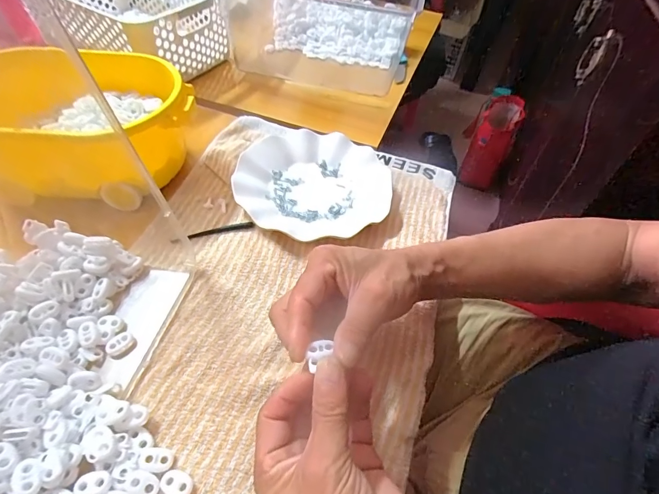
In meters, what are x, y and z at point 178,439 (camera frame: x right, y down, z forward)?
(-0.113, 0.144, 0.282)

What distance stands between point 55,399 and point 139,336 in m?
0.075

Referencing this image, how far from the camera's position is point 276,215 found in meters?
0.424

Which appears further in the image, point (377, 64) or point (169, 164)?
point (377, 64)

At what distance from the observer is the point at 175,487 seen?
25.9 cm

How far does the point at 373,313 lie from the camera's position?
25.7 centimetres

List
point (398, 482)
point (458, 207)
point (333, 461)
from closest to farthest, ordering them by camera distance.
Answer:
point (333, 461) < point (398, 482) < point (458, 207)

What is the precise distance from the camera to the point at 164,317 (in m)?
0.344

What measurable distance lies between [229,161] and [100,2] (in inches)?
19.84

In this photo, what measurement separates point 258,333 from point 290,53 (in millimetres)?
563

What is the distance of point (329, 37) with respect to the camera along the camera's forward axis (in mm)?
720

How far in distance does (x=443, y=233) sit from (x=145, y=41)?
47.3 cm

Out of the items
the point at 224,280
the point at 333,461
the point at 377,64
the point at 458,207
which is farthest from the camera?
the point at 458,207

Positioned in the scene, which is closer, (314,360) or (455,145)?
(314,360)

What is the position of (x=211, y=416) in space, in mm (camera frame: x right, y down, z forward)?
(-92, 132, 293)

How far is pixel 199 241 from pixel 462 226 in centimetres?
104.2

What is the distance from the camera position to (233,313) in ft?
1.153

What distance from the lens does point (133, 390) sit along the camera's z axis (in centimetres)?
30.3

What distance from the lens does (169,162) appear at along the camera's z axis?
42.6 cm

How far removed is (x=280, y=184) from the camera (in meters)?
0.461

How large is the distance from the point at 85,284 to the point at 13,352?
73mm

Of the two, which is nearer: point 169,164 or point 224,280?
point 224,280

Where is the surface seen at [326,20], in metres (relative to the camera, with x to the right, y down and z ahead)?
(-0.005, -0.437, 0.726)
